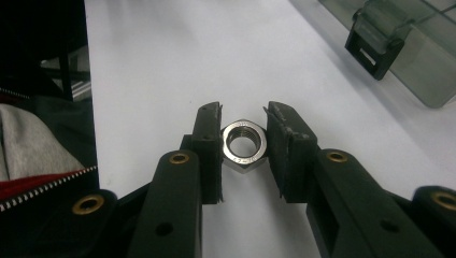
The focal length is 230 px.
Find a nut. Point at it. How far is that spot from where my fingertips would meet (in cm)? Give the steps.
Where the fingertips would meet: pixel (246, 142), depth ≈ 11.2 cm
Nut: pixel (242, 128), depth ≈ 9.9 cm
Forward = object depth - fingertip depth = 9.9 - 11.2 = -1.3 cm
Right of the fingertips ≈ -0.3 cm
Down from the fingertips ≈ -0.7 cm
Total distance = sqrt(forward^2 + right^2 + down^2) = sqrt((-1.3)^2 + (-0.3)^2 + (-0.7)^2) = 1.5 cm
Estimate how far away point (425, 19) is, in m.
0.087
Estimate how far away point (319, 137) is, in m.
0.116
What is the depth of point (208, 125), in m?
0.082
